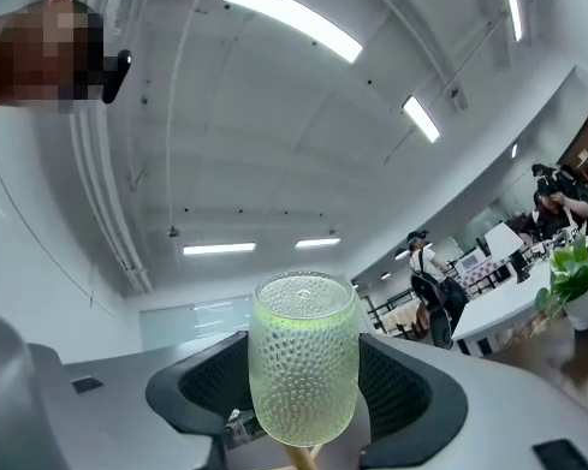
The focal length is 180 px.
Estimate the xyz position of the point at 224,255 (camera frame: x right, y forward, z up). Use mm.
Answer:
(-1614, 4065, -463)

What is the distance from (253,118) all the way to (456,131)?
13.500 ft

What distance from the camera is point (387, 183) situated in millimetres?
4172

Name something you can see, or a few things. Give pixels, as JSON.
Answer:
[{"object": "green cup", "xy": [303, 356]}]

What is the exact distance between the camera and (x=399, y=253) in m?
5.138

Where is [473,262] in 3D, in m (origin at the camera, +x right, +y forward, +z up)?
(2.869, 2.130, -0.418)

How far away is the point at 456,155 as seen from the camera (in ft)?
9.466

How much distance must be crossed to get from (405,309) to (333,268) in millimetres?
2520

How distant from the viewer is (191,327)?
2.886 m

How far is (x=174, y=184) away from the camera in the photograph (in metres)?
2.612

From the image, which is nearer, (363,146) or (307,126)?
(307,126)

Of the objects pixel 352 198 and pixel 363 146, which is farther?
pixel 352 198

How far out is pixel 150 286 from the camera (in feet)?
9.216

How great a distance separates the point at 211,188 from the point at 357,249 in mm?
4114

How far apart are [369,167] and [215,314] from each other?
4433 mm

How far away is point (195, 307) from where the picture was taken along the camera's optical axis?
3.149m

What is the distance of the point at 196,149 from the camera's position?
2.317 metres

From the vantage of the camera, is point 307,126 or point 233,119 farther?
point 307,126
